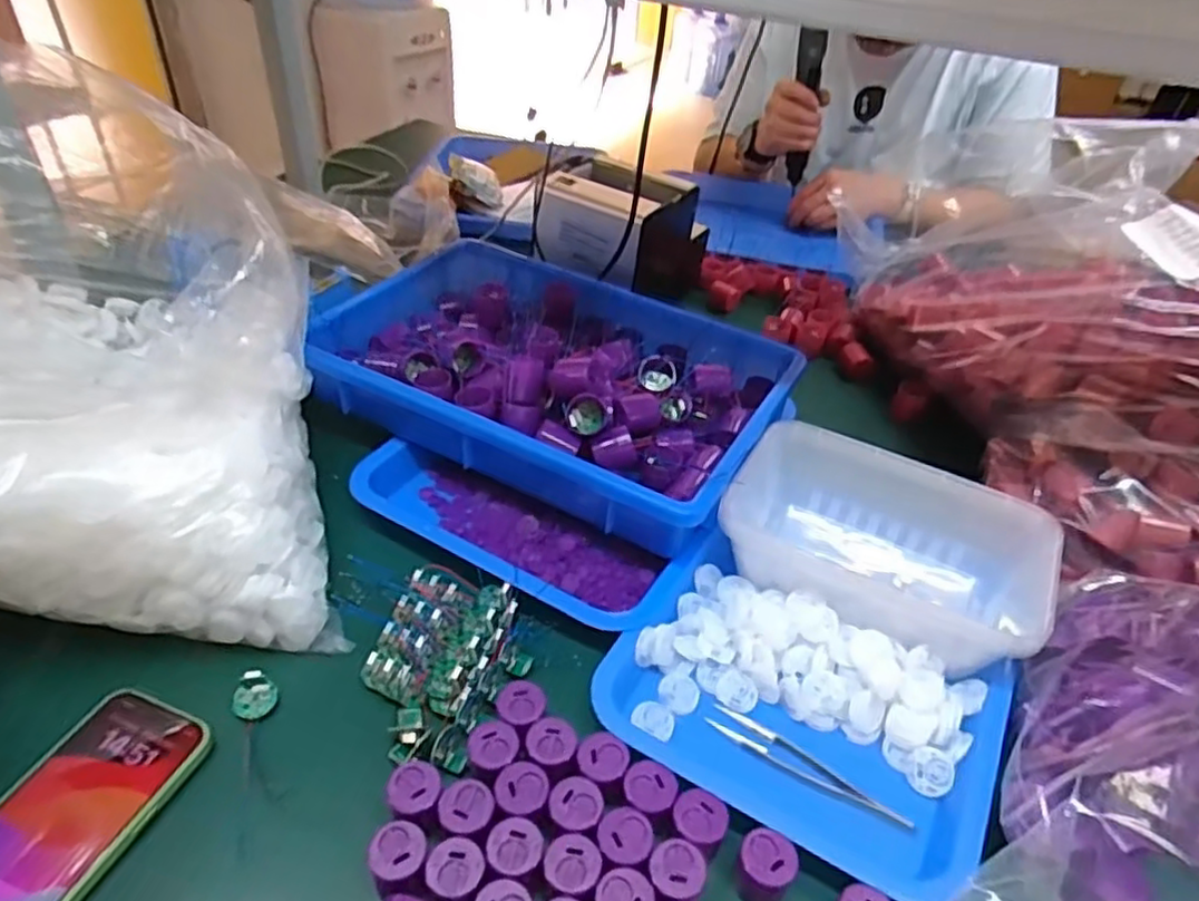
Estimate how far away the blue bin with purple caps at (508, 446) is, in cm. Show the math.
Edge pixels: (309, 320), (719, 503)
Actual size: about 38.6 cm
Size in pixels = sqrt((719 - 309)^2 + (503 - 320)^2) = 449 px
Focal length: about 760 px
Distance from the camera = focal length * actual size / size in pixels = 760 * 38.6 / 449 = 65.3 cm
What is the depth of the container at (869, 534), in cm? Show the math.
Edge pixels: (724, 493), (1054, 621)
Actual size: about 25.2 cm
Size in pixels = sqrt((1054 - 724)^2 + (621 - 493)^2) = 354 px
Distance from the camera = focal length * actual size / size in pixels = 760 * 25.2 / 354 = 54.1 cm
